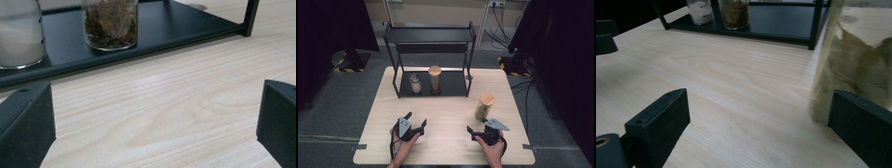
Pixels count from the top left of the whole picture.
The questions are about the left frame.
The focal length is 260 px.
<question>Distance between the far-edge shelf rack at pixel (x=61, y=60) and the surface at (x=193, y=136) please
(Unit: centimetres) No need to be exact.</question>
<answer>16 cm</answer>
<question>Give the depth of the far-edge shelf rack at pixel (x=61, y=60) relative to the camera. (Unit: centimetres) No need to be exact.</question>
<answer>27 cm</answer>
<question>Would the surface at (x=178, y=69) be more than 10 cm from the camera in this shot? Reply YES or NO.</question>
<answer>YES</answer>
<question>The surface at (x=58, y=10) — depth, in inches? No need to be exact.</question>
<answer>16 in</answer>
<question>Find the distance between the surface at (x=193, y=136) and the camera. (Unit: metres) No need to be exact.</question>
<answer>0.19 m</answer>
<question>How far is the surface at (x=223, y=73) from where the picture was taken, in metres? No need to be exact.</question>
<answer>0.28 m</answer>
